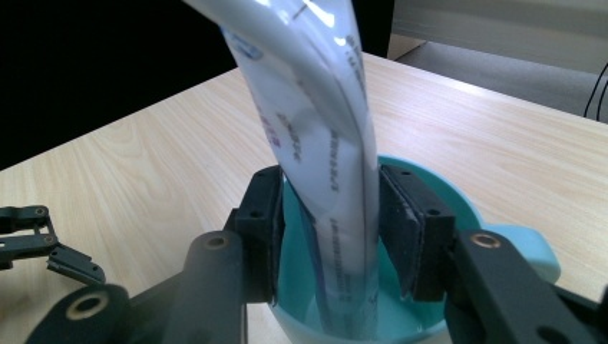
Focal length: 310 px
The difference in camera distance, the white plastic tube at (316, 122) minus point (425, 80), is -337 millimeters.
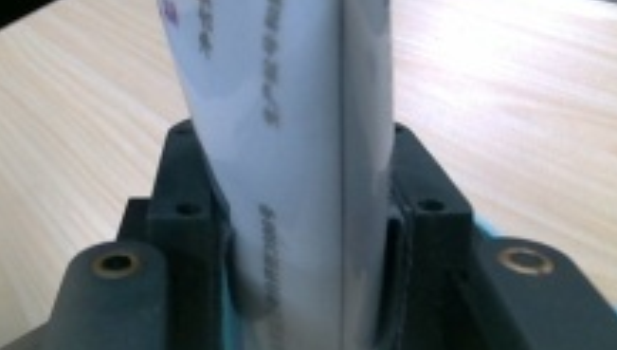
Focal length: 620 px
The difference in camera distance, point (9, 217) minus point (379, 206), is 222 millimeters.
